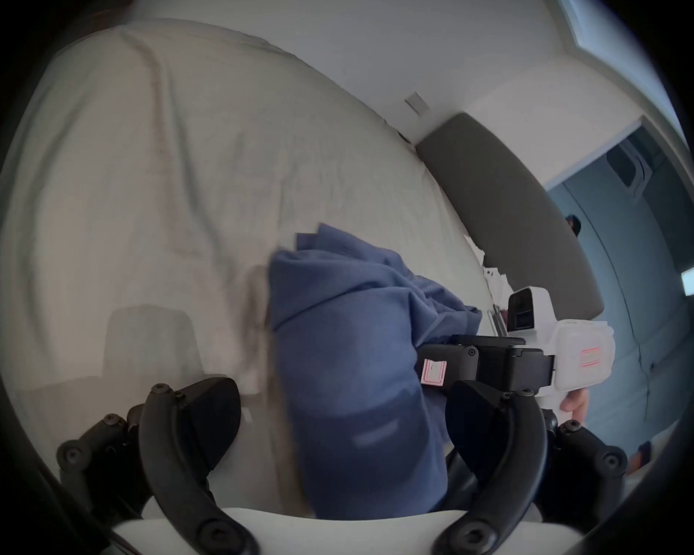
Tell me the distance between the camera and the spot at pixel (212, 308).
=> Around 0.093m
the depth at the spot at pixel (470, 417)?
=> Around 0.065m
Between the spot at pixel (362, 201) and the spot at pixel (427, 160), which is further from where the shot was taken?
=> The spot at pixel (427, 160)
